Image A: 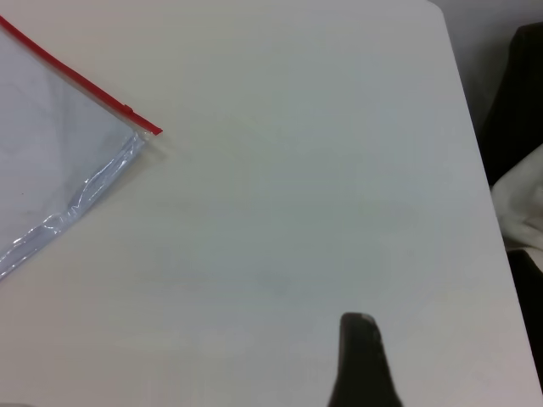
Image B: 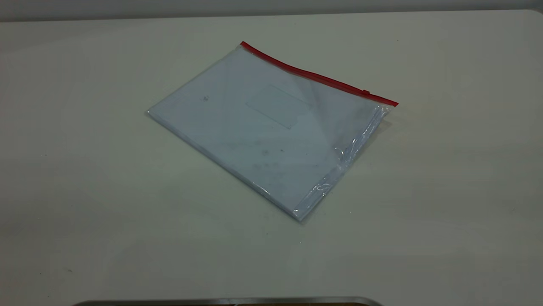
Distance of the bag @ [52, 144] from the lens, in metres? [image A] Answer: 0.561
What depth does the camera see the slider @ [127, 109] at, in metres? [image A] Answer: 0.588
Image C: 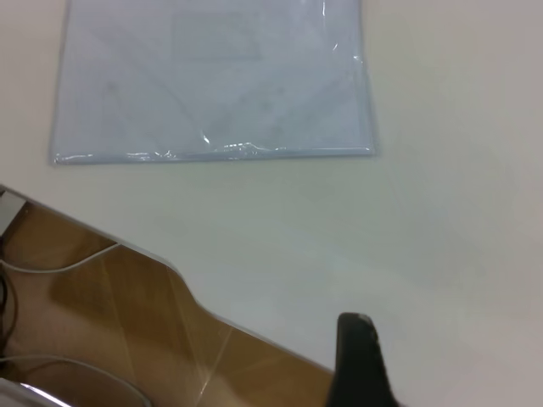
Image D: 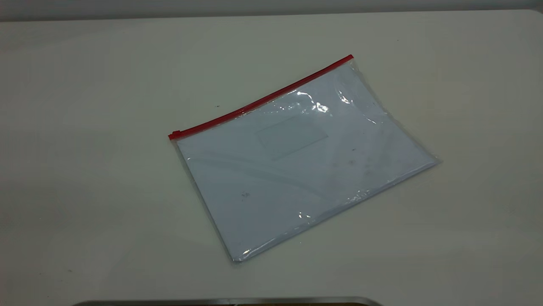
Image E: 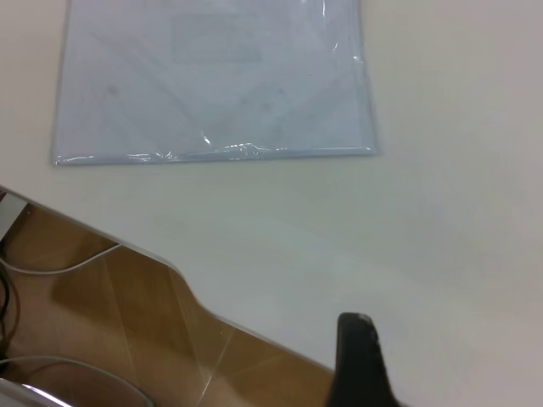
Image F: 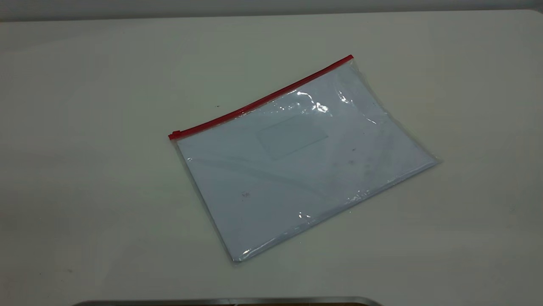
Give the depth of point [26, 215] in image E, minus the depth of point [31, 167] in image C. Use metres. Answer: 0.898
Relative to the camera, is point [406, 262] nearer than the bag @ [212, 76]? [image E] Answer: Yes
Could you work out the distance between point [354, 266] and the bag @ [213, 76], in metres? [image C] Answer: 0.243
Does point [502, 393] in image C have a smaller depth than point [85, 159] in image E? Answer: Yes
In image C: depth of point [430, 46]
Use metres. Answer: 0.555
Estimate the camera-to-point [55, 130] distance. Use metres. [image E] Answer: 0.515
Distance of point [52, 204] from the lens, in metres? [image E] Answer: 0.485
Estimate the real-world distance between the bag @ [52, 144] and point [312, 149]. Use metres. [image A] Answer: 0.283
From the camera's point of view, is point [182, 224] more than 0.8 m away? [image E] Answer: No
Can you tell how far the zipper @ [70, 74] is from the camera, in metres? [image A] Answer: 0.610
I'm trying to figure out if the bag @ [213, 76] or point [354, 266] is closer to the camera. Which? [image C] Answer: point [354, 266]
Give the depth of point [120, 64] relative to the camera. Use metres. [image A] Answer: 0.626
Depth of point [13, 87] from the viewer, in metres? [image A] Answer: 0.599
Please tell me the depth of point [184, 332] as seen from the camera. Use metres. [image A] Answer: 0.466
